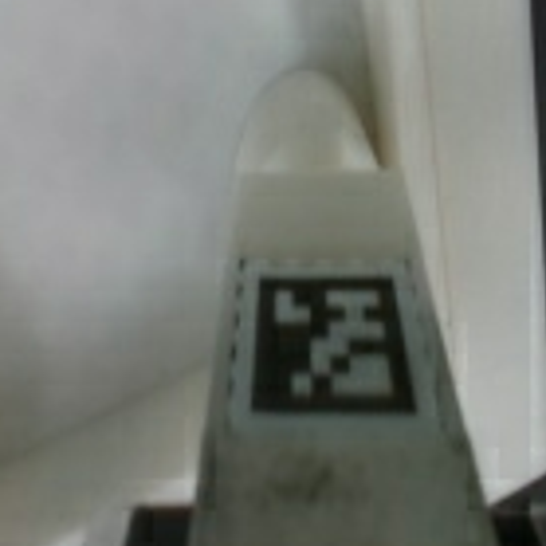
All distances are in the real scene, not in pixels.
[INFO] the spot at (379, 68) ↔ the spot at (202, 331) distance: 5.7 cm
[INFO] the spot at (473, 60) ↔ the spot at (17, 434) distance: 11.8 cm
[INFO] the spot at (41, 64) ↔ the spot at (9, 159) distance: 1.5 cm
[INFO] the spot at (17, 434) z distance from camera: 15.7 cm
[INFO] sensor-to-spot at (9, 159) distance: 14.1 cm
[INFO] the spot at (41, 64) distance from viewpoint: 13.7 cm
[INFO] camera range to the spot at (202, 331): 15.5 cm
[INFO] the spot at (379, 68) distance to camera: 13.0 cm
